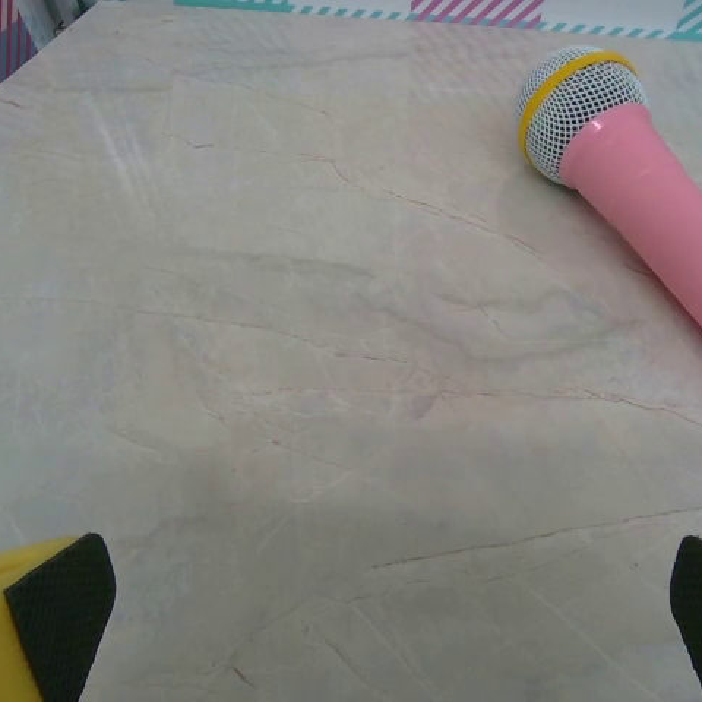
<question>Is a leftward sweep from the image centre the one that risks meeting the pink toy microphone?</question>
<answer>no</answer>
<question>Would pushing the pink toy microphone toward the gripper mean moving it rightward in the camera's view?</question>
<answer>no</answer>
